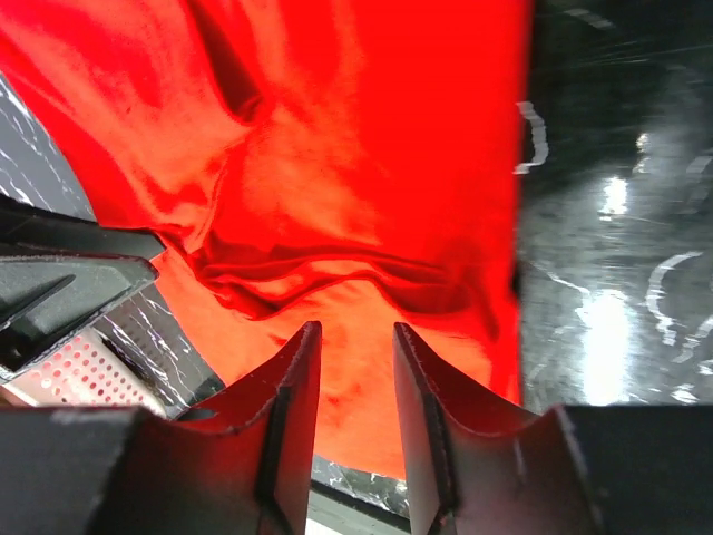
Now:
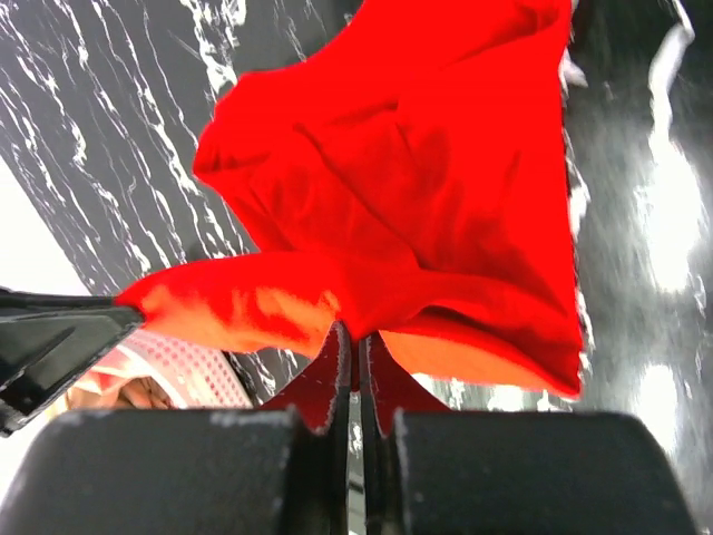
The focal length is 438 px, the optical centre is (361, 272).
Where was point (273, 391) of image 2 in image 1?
[168, 382]
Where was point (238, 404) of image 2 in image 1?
[133, 398]
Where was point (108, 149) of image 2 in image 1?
out of view
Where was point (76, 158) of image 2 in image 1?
out of view
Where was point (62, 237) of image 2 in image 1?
out of view
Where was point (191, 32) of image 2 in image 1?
out of view
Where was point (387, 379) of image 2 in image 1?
on the gripper
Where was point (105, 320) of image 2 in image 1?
moved
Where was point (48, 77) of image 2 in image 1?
out of view
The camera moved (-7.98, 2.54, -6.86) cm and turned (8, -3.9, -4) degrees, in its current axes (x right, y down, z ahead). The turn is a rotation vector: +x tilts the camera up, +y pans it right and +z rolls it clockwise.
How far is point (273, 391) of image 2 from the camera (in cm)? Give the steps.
Same point in image 1: (168, 382)
Lens distortion: small
With the camera's turn undone = (168, 382) rotated by (-8, 3.9, 4) degrees = (186, 432)
Parallax in x = 186 − 273 = -87 px
Pixels from centre = 186 − 361 = -175 px
Depth = (focal length × move right − pixels from centre × move ahead) ÷ parallax = (438 × (-7.98) − (-175) × (-6.86)) ÷ (-87) = (-3495.24 − 1200.5) ÷ (-87) = -4695.74 ÷ (-87) = 54.0 cm
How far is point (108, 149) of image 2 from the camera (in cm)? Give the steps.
Same point in image 1: out of view, so can't triangulate
Depth by eye ≈ 43.3 cm
